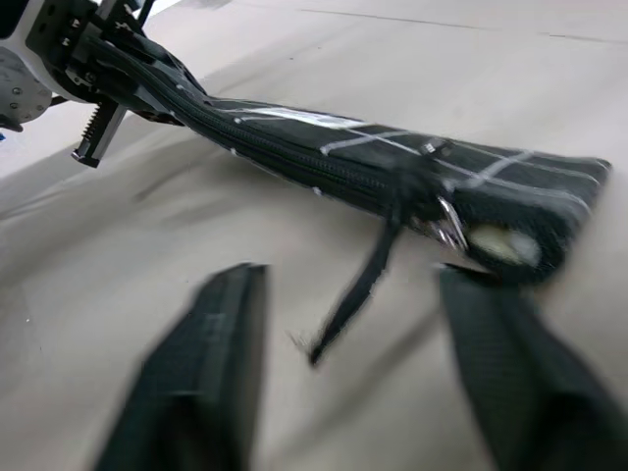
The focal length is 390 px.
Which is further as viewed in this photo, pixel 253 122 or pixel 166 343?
pixel 253 122

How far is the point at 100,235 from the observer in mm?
246

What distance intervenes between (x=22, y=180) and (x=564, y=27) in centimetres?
45.1

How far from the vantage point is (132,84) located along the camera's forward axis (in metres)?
0.20

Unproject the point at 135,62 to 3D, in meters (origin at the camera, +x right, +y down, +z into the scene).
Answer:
(-0.085, -0.086, 0.190)

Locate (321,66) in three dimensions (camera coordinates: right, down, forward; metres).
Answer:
(0.011, -0.145, 0.331)

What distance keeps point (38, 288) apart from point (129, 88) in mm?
130

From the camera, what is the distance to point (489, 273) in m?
0.09

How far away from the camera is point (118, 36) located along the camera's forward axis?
7.86 inches

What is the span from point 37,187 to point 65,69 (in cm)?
16.3

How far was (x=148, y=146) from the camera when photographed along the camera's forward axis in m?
0.31

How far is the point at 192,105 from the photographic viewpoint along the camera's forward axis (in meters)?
0.17

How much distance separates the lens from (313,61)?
1.123 feet

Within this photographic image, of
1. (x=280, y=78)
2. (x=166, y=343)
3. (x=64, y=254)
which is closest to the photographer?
(x=166, y=343)

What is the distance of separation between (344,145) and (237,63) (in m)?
0.31

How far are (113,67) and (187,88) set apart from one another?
45 millimetres

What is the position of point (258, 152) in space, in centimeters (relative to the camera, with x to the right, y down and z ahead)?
(-1.8, -2.9, 13.7)

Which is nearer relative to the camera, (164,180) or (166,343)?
(166,343)

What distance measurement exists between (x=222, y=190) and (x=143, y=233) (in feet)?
0.18

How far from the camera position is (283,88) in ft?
1.05

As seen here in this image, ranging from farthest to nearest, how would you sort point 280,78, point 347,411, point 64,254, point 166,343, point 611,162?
point 280,78 → point 64,254 → point 611,162 → point 347,411 → point 166,343

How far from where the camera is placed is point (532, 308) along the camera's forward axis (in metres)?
0.07

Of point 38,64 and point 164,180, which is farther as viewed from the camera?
point 164,180
